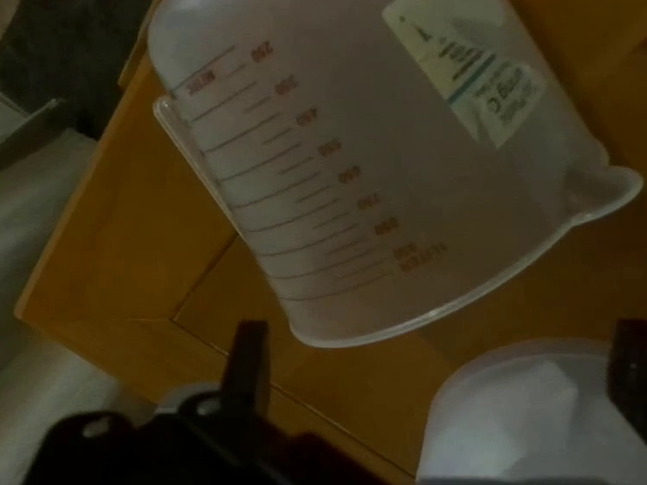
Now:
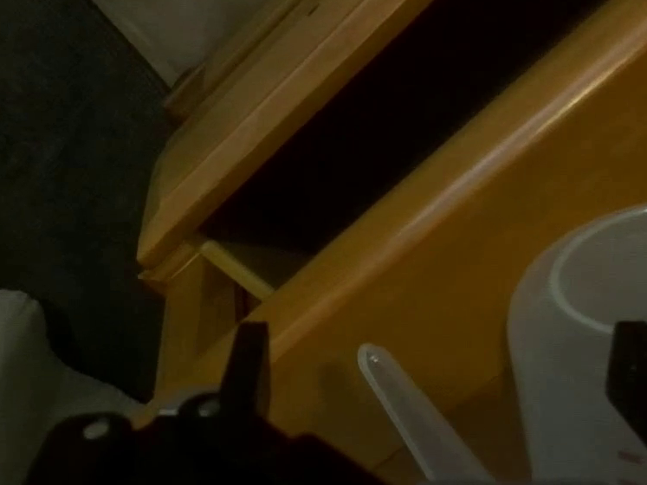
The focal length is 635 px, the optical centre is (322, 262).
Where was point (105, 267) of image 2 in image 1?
hidden
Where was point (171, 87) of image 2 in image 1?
out of view
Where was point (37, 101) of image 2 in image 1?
hidden
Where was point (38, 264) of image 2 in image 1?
hidden
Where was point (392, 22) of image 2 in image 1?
out of view
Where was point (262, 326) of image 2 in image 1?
on the gripper
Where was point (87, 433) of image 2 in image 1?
on the gripper
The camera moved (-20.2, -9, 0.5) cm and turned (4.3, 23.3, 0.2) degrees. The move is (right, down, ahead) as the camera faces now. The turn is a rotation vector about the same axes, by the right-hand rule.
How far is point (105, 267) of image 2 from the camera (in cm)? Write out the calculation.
Same point in image 1: hidden, so can't triangulate
Depth by eye: about 113.3 cm
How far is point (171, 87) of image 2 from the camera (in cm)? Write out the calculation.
Same point in image 1: out of view, so can't triangulate
Depth by eye: about 100.3 cm
